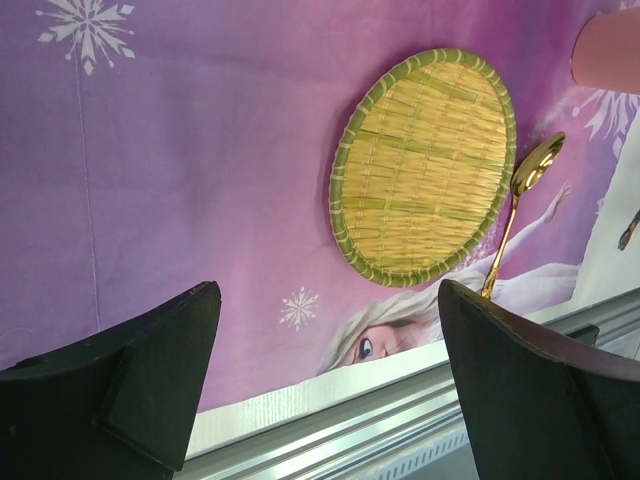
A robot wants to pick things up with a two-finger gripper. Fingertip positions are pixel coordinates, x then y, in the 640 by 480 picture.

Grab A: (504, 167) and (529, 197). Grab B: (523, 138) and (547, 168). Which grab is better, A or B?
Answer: B

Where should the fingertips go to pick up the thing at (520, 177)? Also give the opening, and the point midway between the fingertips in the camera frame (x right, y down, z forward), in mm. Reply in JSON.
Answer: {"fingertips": [[507, 159], [551, 169]], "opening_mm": 73, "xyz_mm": [192, -71, 363]}

